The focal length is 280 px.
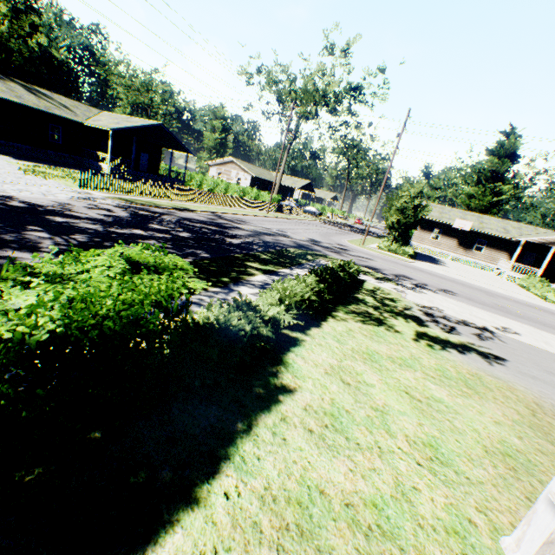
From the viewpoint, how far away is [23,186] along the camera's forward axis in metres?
13.9

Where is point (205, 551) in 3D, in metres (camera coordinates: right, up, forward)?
(-0.61, -2.31, 2.34)

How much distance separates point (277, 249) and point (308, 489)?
12225 millimetres

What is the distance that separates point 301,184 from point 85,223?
180ft

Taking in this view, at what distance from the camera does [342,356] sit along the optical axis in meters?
5.96

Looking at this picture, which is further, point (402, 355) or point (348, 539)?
point (402, 355)

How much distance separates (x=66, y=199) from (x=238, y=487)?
15553 mm

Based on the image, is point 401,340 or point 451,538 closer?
point 451,538

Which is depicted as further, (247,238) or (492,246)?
(492,246)

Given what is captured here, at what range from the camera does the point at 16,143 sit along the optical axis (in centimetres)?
2534

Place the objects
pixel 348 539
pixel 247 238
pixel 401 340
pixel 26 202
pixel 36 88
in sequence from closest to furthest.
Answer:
pixel 348 539
pixel 401 340
pixel 26 202
pixel 247 238
pixel 36 88

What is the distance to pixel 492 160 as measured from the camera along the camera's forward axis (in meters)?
40.6

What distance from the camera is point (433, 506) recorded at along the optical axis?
323cm

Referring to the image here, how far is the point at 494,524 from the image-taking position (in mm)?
3225

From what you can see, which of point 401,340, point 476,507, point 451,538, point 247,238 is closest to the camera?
point 451,538

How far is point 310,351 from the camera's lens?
584cm

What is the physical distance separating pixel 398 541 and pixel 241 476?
170 cm

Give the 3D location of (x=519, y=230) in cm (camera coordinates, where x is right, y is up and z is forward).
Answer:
(2970, 579, 3400)

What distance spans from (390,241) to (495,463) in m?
25.9

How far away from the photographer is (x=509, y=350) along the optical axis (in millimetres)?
9047

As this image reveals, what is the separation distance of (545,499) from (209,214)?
69.7 feet

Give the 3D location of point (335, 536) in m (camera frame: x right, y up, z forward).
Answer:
(0.56, -2.51, 2.69)

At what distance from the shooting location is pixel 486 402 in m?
5.68
